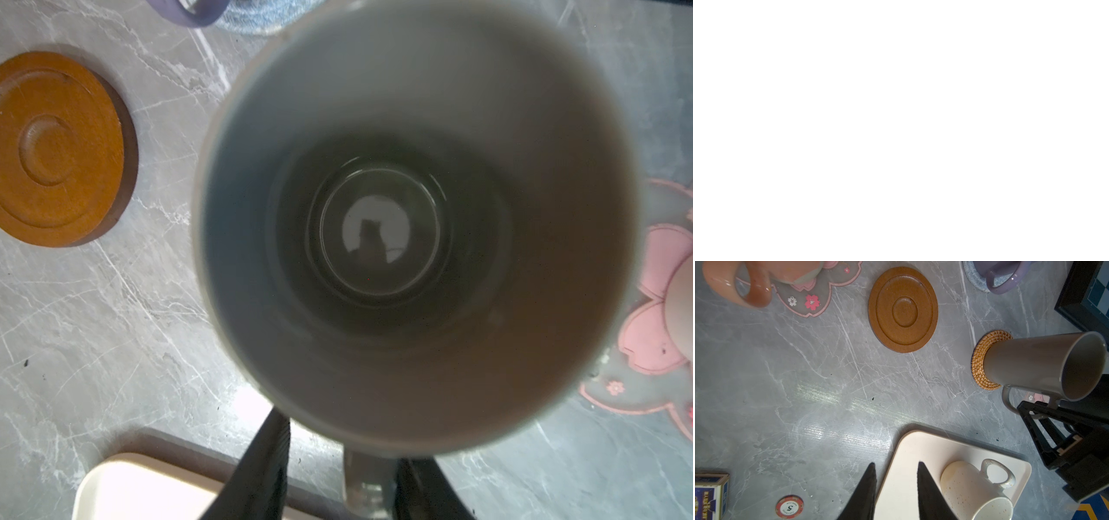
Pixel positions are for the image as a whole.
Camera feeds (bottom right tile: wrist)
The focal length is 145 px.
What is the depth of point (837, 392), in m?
0.23
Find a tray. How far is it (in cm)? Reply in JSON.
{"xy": [919, 447], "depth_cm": 28.1}
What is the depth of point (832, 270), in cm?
19.1
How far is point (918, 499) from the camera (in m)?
0.08
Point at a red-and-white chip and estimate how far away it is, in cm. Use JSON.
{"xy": [789, 507], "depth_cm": 23.9}
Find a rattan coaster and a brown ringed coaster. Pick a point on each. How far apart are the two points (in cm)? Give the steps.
Rattan coaster: pixel (983, 362), depth ≈ 27.7 cm
Brown ringed coaster: pixel (903, 309), depth ≈ 21.9 cm
Offset in the image plane ≈ 16.9 cm
Depth offset = 27.7 - 21.9 = 5.8 cm
Distance = sqrt(offset in the image plane^2 + depth offset^2) = sqrt(16.9^2 + 5.8^2) = 17.9 cm
